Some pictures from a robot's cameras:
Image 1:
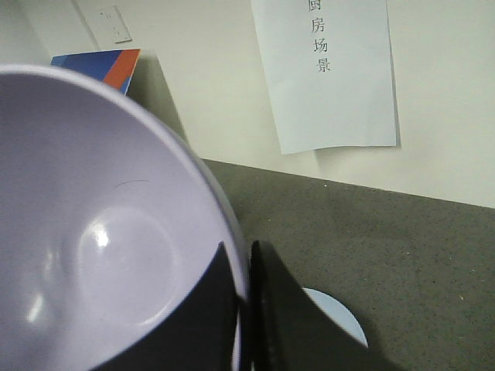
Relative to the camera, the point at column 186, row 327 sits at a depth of 7.2 centimeters.
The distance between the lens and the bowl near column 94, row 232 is 16.2 centimeters.
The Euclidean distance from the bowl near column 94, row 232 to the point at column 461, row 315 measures 49.2 centimeters.
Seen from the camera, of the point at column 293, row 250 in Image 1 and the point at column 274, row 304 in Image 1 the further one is the point at column 293, row 250 in Image 1.
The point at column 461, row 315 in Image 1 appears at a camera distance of 48.8 centimeters.
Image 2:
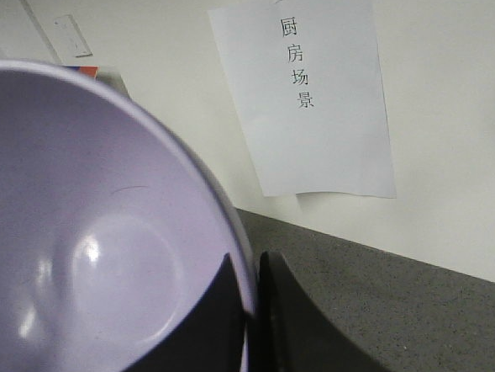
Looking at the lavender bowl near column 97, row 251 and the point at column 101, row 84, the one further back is the lavender bowl near column 97, row 251.
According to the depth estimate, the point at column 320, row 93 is 56.5 centimeters from the camera.
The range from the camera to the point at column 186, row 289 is 14.9 centimeters.
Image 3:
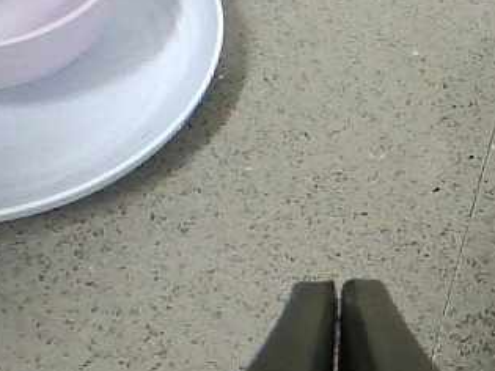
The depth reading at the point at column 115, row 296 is 32.5 centimeters.
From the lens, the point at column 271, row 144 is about 37.2 centimeters away.
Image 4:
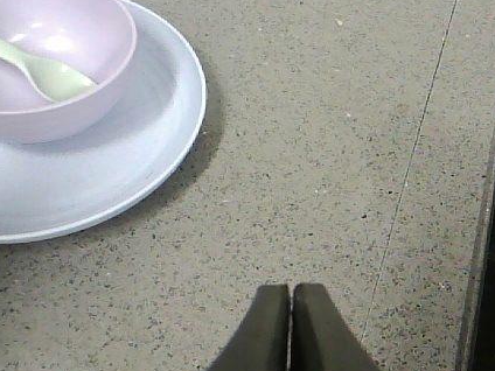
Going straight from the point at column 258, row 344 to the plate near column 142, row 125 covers 32.6 centimeters.
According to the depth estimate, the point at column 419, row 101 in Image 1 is 63.4 centimeters from the camera.
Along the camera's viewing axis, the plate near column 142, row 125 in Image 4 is 40.2 centimeters out.
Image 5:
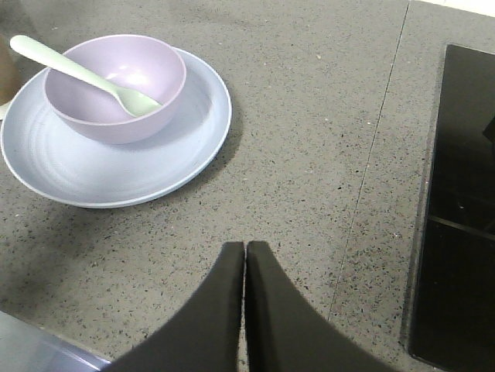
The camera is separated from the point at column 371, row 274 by 31.4 centimeters.
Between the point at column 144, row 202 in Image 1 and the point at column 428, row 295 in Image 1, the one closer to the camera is the point at column 144, row 202 in Image 1.
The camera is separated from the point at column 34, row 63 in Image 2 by 11.1 centimeters.
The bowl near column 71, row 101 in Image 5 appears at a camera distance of 39.2 centimeters.
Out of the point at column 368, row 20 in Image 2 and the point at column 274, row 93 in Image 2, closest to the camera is the point at column 368, row 20 in Image 2.
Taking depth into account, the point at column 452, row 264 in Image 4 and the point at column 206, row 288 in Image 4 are 15.1 centimeters apart.
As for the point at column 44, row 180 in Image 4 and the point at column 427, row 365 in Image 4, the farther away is the point at column 44, row 180 in Image 4.
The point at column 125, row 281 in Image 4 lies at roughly 33.2 centimeters from the camera.
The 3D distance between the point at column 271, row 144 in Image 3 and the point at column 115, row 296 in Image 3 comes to 10.1 centimeters.
